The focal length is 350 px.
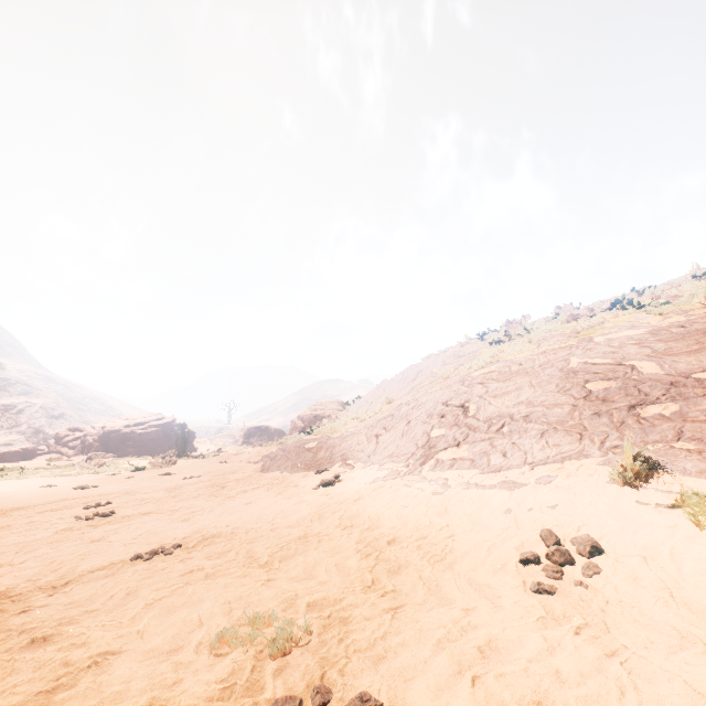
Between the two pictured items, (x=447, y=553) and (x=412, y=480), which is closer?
(x=447, y=553)

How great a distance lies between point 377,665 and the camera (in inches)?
84.5

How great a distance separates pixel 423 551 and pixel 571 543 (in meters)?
1.40

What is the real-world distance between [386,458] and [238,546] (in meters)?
4.16

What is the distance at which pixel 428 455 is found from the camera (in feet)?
22.7

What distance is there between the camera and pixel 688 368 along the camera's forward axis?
5508mm

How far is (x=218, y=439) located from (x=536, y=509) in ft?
179

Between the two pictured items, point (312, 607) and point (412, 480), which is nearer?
point (312, 607)

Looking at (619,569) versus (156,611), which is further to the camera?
(156,611)

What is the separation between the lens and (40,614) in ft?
9.62

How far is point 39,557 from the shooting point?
4.56 m

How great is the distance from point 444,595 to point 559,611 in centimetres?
84

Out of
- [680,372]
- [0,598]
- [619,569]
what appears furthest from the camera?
[680,372]

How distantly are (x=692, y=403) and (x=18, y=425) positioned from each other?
8229cm

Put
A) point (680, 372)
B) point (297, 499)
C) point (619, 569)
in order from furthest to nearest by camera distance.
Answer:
point (297, 499) → point (680, 372) → point (619, 569)

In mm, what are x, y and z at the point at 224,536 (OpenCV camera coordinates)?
(-1873, 2677, 5145)

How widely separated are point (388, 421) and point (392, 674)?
26.1 ft

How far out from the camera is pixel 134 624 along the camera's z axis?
2.76 meters

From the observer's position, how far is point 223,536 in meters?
5.13

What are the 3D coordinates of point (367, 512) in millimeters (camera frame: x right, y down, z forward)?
(227, 2425, 5371)

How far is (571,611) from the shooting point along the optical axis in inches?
94.7

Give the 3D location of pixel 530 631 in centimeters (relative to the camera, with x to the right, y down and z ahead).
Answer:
(116, 182, 231)

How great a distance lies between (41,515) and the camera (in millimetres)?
7320
